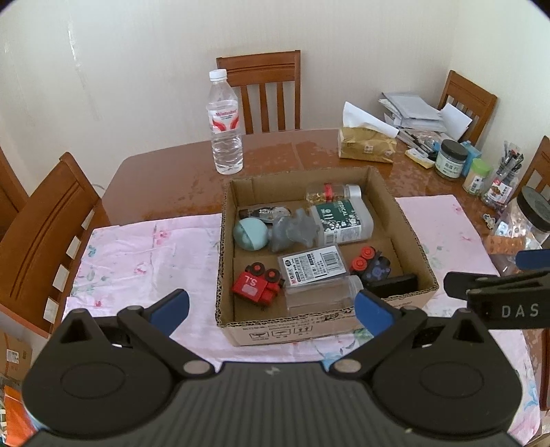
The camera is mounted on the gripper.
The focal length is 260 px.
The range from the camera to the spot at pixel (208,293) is 35 centimeters.
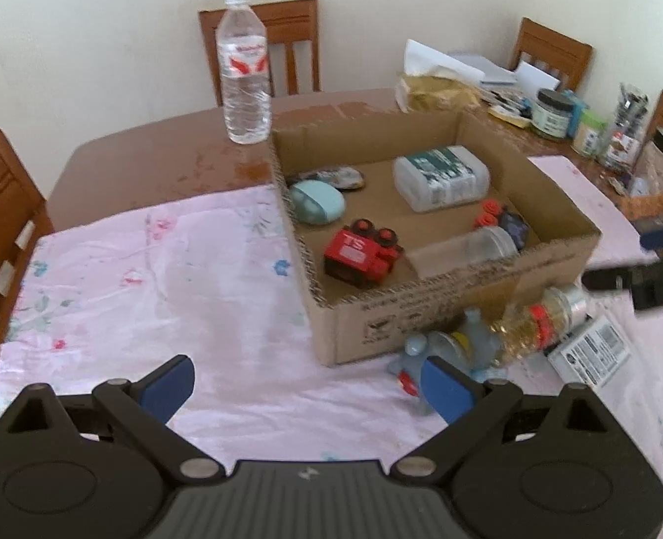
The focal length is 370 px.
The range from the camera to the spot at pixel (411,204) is 37 centimeters.
